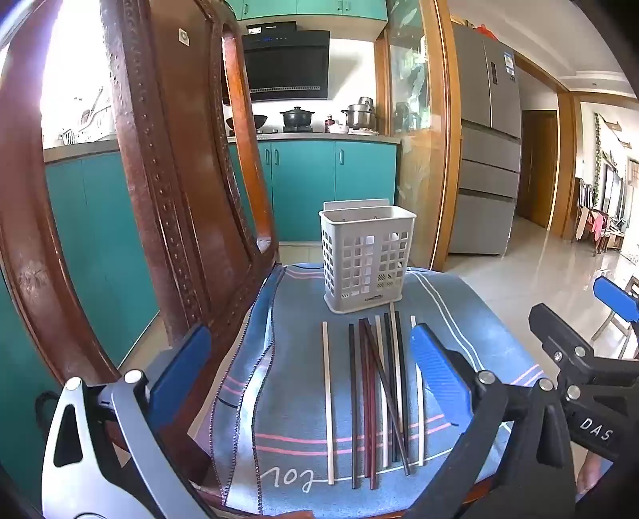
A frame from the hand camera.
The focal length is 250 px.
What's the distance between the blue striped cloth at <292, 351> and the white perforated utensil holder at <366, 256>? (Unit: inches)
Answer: 7.0 in
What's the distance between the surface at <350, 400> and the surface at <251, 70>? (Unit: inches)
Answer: 83.5 in
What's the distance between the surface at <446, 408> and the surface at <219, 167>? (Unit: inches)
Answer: 12.4 in
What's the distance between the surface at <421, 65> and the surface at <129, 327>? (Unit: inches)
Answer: 76.5 in
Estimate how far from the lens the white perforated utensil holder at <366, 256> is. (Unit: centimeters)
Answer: 36.4 cm
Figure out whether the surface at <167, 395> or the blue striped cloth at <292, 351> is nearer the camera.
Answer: the surface at <167, 395>
